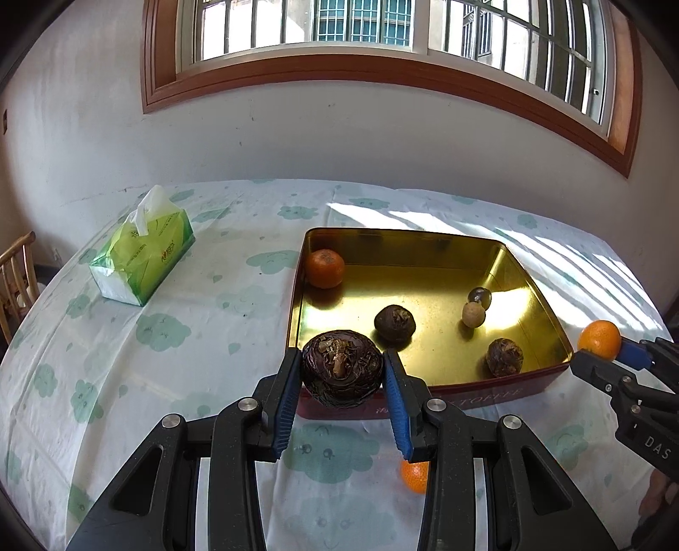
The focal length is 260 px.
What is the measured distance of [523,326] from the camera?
236mm

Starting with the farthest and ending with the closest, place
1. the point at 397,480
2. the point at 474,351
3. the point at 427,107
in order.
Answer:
1. the point at 427,107
2. the point at 474,351
3. the point at 397,480

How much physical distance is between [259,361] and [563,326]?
0.349 metres

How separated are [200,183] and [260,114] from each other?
0.222 metres

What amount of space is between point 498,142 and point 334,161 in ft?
1.374

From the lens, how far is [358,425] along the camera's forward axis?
16.9cm

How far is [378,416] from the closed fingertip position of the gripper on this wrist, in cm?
7.2

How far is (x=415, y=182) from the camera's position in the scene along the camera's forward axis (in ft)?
1.953

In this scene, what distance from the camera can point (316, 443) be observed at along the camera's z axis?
15.7cm

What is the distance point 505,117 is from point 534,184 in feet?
0.673

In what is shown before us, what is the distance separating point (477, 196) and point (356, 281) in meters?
0.518

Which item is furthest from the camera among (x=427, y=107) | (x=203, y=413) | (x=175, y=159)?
(x=175, y=159)

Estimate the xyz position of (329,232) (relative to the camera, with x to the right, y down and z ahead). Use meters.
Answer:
(-0.013, -0.057, 0.269)

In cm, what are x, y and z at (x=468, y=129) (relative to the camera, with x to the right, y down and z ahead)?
(30.1, -37.5, 48.3)

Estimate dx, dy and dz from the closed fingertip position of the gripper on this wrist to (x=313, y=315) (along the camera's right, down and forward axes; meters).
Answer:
(-0.026, -0.008, 0.112)

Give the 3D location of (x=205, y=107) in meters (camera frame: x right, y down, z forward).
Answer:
(-0.353, -0.469, 0.491)

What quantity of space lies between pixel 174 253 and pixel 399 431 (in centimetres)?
32.0

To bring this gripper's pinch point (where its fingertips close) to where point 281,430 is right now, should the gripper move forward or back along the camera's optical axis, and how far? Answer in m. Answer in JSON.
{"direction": "back", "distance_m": 0.057}

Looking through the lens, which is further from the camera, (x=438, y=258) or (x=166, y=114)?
(x=166, y=114)

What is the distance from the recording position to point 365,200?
0.437 m

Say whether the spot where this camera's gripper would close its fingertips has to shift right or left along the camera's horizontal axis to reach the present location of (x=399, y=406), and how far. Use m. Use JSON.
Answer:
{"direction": "right", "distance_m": 0.020}

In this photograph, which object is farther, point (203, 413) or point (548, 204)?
point (548, 204)

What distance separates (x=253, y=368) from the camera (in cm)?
19.7

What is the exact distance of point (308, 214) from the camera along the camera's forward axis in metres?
0.390

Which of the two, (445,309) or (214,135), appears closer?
(445,309)

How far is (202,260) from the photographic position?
300 millimetres

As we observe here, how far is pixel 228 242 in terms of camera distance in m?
0.330
